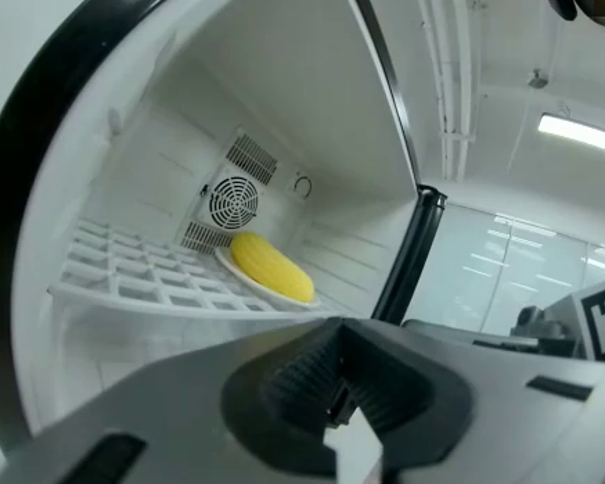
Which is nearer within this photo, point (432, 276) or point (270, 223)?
point (270, 223)

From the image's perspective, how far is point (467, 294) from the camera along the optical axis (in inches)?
88.95

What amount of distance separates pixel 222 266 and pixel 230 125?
19.4 cm

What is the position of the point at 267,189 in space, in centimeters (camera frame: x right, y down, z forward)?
(-6.1, -9.0, 35.6)

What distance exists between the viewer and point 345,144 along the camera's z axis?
26.9 cm

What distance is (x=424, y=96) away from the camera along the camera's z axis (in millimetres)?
1621

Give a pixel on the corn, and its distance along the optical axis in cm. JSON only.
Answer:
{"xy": [270, 265], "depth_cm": 26.4}

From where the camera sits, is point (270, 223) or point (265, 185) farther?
point (270, 223)

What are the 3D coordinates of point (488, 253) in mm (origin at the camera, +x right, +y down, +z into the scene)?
(2514, 225, 2198)

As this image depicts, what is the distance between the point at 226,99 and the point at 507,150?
11.708 feet

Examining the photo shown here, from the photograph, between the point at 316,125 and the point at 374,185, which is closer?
the point at 316,125

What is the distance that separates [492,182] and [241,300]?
3.496 metres

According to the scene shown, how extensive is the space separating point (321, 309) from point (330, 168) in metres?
0.241

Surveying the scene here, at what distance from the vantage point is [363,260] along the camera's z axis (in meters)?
0.356

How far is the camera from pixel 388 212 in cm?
35.0

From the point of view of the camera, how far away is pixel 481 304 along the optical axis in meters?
2.136

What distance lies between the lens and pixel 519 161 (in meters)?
1.880

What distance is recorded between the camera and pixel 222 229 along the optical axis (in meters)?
0.320
